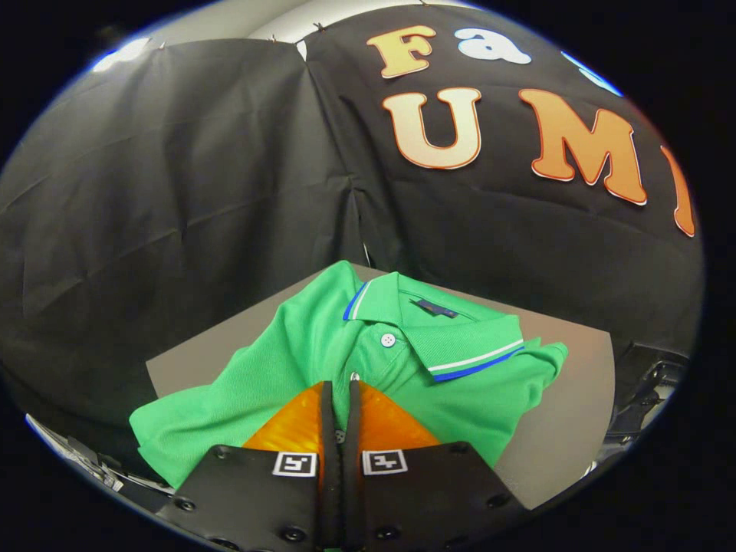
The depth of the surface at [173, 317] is 600 mm.
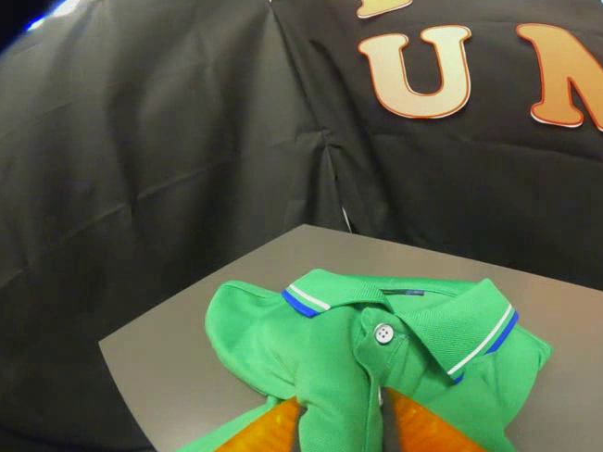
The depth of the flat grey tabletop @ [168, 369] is 235 mm.
